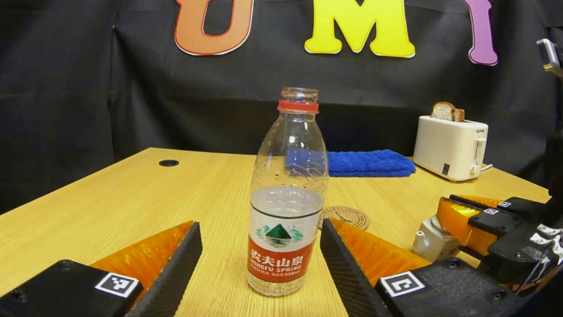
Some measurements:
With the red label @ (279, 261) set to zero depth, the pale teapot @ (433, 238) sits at 2.7cm.
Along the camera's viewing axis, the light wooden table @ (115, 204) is 31.8cm out.
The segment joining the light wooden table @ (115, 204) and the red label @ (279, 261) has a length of 29.5cm.
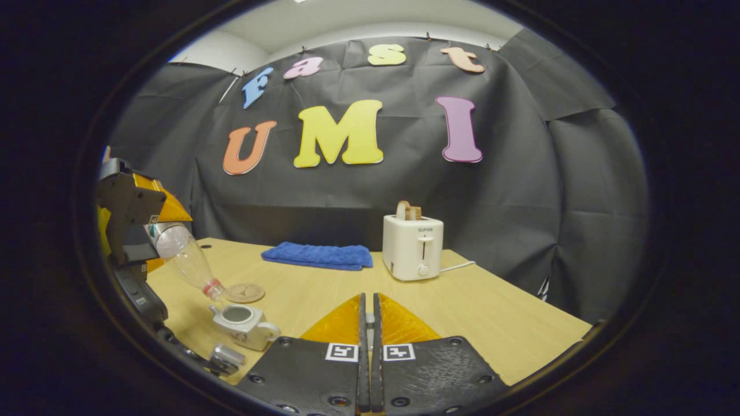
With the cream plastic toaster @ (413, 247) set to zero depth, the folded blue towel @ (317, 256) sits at 18.9cm.
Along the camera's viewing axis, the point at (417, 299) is 35.8cm out.
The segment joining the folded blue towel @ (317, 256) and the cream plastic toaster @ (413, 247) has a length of 34.0cm.
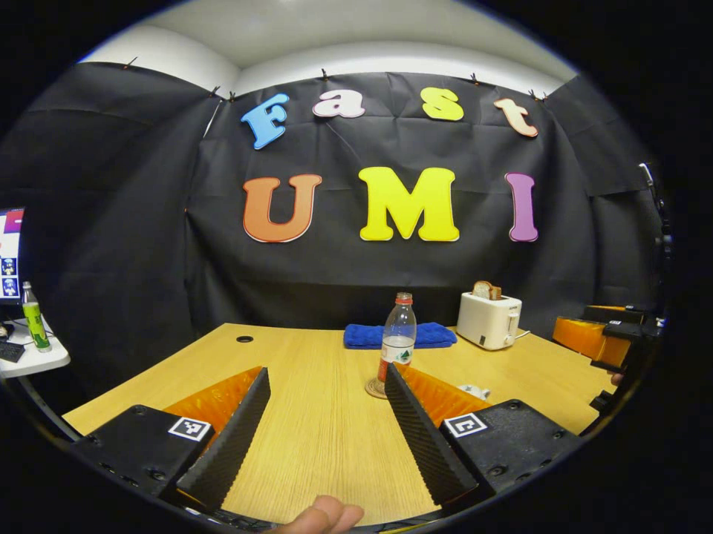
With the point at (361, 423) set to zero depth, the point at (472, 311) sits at 35.9cm.
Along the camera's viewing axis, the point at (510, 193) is 67.5cm out.
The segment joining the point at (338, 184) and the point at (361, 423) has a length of 76.1cm.
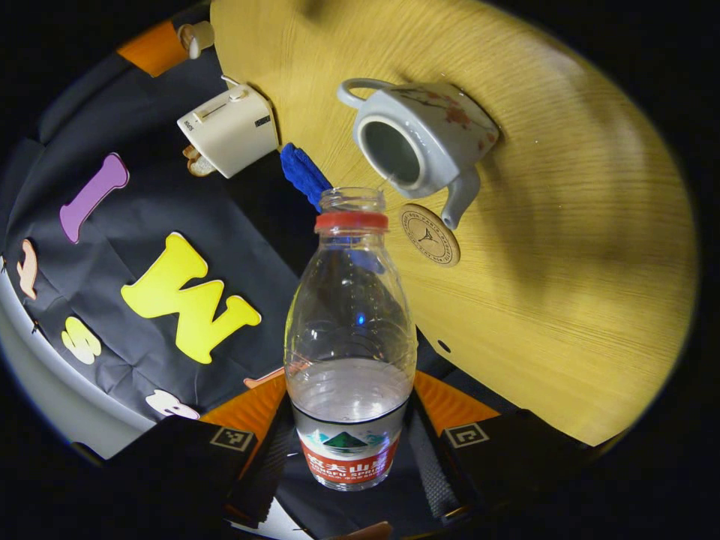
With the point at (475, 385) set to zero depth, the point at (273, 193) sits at -16.3cm.
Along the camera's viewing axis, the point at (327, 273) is 9.4cm out.
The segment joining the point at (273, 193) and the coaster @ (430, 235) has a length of 37.6cm.
